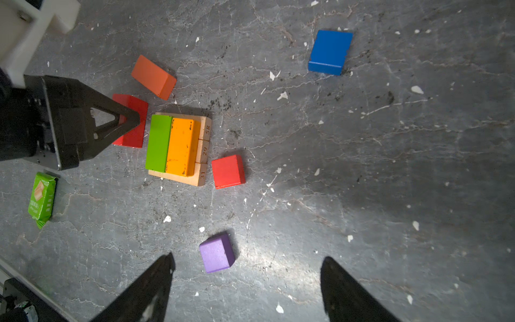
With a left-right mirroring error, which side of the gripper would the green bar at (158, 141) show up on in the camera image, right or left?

Right.

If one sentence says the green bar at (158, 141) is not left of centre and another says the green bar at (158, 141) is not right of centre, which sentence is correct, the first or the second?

The second.

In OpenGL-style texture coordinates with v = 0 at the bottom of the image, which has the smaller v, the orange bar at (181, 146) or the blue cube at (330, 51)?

The orange bar.

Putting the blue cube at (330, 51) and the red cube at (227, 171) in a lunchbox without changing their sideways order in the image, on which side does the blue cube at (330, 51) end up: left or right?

Right.

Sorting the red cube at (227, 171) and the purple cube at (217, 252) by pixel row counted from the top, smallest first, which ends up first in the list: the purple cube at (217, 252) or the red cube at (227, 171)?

The red cube.

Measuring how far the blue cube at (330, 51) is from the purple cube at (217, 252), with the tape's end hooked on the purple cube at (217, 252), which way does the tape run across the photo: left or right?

Right.

